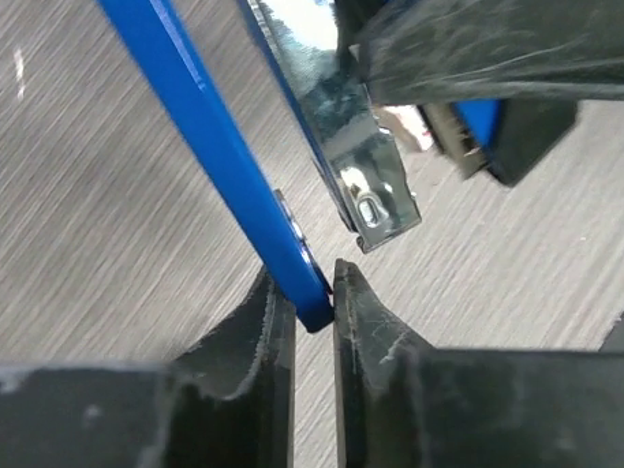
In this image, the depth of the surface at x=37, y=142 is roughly 26.2 centimetres.
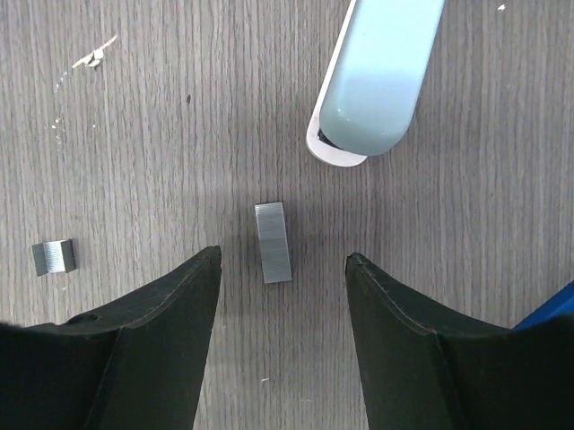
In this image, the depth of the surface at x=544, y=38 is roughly 16.5 centimetres.
